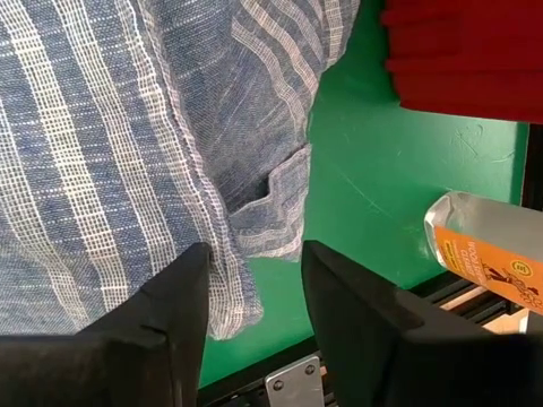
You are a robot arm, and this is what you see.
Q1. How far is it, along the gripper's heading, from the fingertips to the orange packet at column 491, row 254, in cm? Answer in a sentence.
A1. Projected onto the approach axis, the distance from the fingertips to the orange packet at column 491, row 254 comes to 16.0 cm.

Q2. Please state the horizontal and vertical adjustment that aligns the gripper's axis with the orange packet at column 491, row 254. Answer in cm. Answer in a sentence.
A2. To line the gripper up with the orange packet at column 491, row 254 in its own frame, it should move 20.6 cm right and 8.3 cm down.

